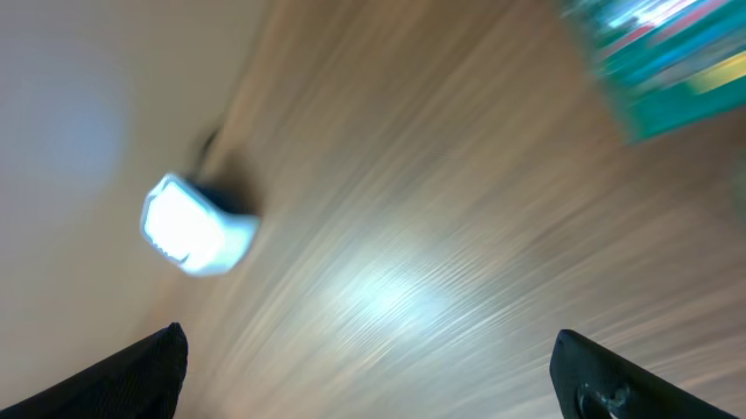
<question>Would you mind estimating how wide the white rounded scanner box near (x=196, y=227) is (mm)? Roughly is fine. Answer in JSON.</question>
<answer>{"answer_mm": 151}</answer>
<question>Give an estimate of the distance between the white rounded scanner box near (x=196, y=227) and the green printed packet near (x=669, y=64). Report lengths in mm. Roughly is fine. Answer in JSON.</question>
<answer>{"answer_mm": 489}</answer>
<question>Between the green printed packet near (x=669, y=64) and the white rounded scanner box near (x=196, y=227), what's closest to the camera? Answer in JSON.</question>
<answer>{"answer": "green printed packet"}</answer>
